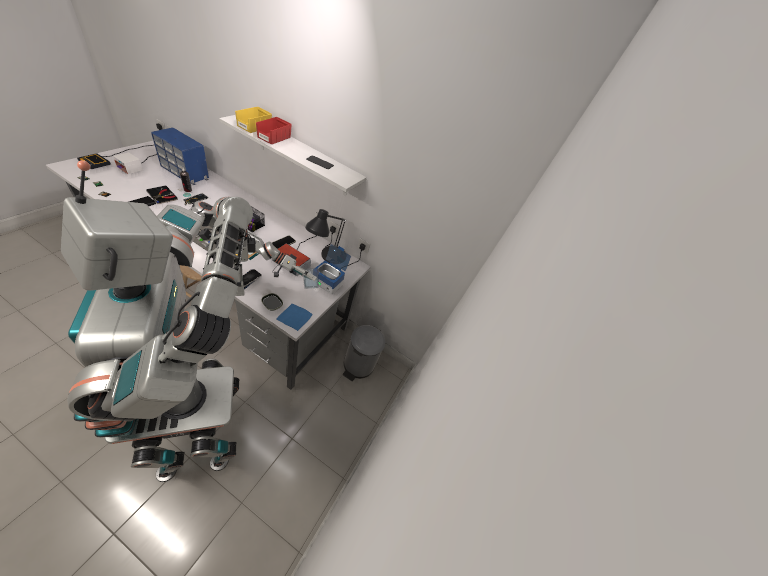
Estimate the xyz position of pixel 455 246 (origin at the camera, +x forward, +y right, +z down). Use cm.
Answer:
(170.7, 39.5, -22.9)

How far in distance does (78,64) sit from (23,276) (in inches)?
64.34

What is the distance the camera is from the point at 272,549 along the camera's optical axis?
5.287 ft

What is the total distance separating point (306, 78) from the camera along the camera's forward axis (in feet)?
5.226

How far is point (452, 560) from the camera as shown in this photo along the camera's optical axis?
15.5cm

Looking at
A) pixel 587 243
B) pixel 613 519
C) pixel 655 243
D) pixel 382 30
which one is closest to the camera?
pixel 613 519

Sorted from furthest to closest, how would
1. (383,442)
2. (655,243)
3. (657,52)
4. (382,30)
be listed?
(382,30)
(383,442)
(657,52)
(655,243)

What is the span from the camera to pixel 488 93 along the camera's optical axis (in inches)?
48.93

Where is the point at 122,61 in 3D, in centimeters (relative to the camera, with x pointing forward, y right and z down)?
(221.6, -187.5, -162.4)

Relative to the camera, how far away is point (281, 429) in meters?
2.000

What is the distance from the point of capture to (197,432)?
1.437 m

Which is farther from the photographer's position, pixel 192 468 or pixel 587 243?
pixel 192 468

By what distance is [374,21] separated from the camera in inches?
51.20

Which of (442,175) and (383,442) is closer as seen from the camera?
(383,442)

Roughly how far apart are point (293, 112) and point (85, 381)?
1588 mm

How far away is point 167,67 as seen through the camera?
2.032 meters

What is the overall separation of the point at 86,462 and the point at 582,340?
2441mm

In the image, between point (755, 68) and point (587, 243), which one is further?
point (587, 243)

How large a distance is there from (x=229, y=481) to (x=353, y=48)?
2333 millimetres

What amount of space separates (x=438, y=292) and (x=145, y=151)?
244.2 cm

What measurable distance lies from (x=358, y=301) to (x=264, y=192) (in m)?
1.053

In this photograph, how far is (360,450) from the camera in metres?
2.033

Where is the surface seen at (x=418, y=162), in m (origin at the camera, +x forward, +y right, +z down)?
(1.546, 0.172, -0.627)
